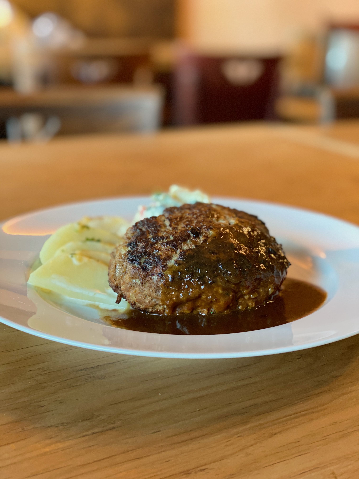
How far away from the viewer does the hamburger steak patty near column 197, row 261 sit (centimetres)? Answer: 45.9 centimetres
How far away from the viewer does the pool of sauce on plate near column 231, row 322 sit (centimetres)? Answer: 45.6 centimetres
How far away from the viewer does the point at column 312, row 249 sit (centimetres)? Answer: 57.2 centimetres
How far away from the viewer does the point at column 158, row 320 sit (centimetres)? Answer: 45.7 centimetres
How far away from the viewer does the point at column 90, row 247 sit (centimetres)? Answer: 54.4 centimetres
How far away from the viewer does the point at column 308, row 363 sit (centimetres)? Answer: 43.0 centimetres
